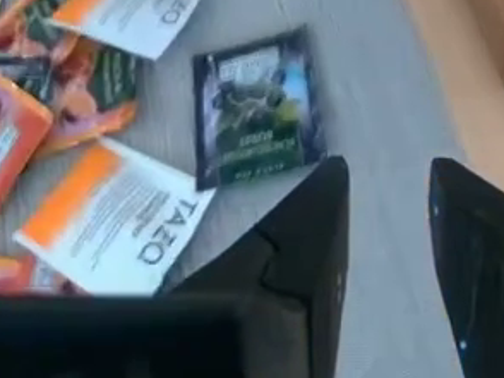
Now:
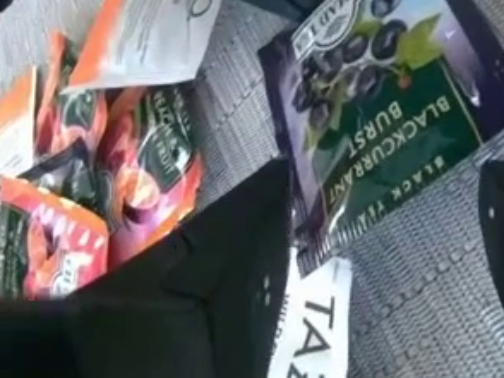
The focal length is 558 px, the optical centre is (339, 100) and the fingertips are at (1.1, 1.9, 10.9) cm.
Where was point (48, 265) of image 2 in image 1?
out of view
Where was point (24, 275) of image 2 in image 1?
out of view
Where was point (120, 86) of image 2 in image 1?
[97, 39]
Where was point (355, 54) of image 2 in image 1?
[256, 95]
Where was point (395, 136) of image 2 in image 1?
[264, 146]
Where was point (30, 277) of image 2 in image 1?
out of view
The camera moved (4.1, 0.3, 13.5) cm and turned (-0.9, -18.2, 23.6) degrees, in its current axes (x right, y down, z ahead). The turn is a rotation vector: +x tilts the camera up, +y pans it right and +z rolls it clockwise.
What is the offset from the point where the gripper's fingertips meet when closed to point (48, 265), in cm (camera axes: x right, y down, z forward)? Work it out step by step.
Same point in image 1: out of view, so can't triangulate
Depth by eye ≈ 21.0 cm
Right of the camera ≈ -11.1 cm
Down from the camera ≈ 6.3 cm
From the fingertips = (right, down, depth) - fingertips = (-11.1, 6.3, 21.0) - (1.1, 1.9, 10.9) = (-12.2, 4.4, 10.1) cm
Is that point where the fingertips would close? no
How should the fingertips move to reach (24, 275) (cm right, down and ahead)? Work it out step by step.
Same point in image 1: out of view, so can't triangulate
Depth by eye ≈ 21.9 cm
Right of the camera = (x - centre x) * depth / focal length = (24 - 339) * 21.9 / 558 = -12.4 cm
Down from the camera = (y - centre y) * depth / focal length = (275 - 100) * 21.9 / 558 = 6.9 cm
From the fingertips = (right, down, depth) - fingertips = (-12.4, 6.9, 21.9) - (1.1, 1.9, 10.9) = (-13.5, 5.0, 11.0) cm
Is that point where the fingertips would close? no
